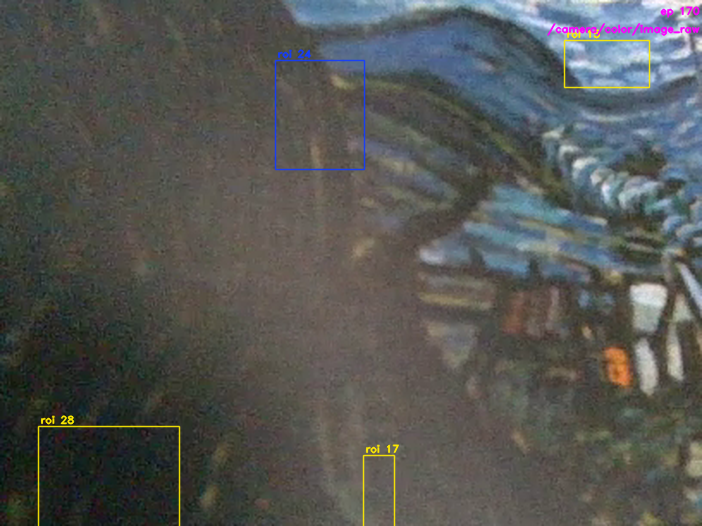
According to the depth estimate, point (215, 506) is 3 cm from the camera.
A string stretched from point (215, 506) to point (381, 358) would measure 1 cm.
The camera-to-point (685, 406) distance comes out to 4 cm.
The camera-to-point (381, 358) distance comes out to 4 cm.
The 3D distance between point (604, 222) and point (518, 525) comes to 2 cm.
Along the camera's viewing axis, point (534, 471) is 4 cm out.
